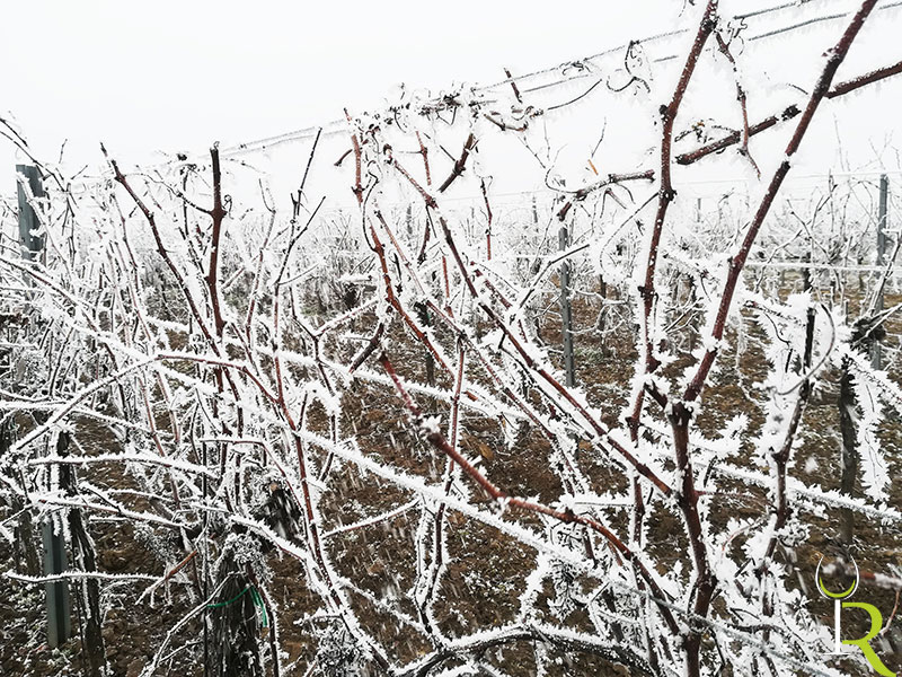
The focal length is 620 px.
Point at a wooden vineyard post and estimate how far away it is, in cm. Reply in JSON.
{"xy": [53, 524], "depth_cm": 250.7}
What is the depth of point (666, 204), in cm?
83.1
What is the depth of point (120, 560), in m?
3.58
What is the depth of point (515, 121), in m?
1.21
